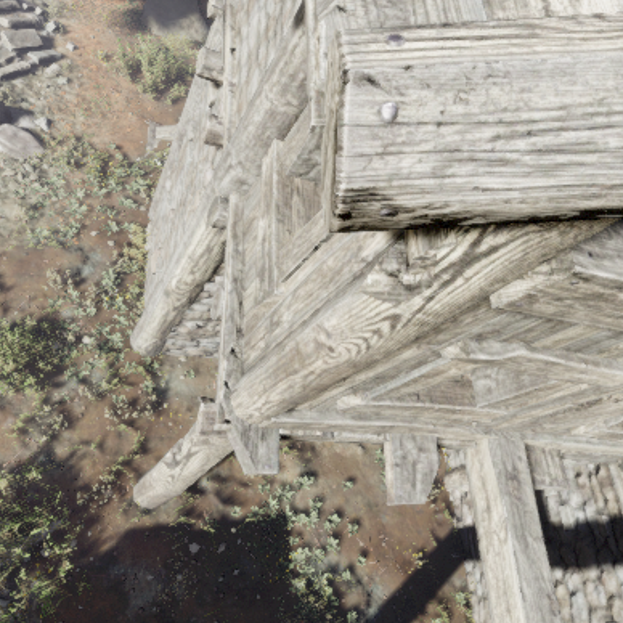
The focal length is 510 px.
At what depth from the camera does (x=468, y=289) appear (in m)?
2.04

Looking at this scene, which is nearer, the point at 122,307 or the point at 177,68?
the point at 122,307

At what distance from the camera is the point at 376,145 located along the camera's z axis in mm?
1269

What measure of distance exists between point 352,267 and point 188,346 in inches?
231

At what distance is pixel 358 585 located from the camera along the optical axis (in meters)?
7.59

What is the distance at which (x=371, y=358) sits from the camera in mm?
2752

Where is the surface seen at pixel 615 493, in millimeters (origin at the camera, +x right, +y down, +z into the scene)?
(3543, 2106, 5873)

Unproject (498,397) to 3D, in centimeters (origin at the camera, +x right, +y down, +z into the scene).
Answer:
(140, 63, 378)

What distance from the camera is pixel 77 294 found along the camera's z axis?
28.6 ft

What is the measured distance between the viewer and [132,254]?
9.28 meters

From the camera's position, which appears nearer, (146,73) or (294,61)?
(294,61)

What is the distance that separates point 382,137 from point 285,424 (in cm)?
311

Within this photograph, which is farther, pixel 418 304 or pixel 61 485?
pixel 61 485

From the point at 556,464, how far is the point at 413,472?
1.78 meters

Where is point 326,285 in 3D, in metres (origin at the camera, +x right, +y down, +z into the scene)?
(0.10, -0.16, 3.01)

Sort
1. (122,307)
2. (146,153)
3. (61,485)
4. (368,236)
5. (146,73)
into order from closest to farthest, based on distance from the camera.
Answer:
(368,236), (61,485), (122,307), (146,153), (146,73)

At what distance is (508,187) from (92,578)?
24.5 feet

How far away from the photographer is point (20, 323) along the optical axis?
8.31m

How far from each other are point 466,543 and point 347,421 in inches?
207

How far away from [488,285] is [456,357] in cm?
80

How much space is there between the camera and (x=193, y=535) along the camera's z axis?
24.1ft

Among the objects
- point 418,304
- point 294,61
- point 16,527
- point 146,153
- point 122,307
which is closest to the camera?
point 418,304

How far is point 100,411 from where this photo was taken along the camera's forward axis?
791 centimetres
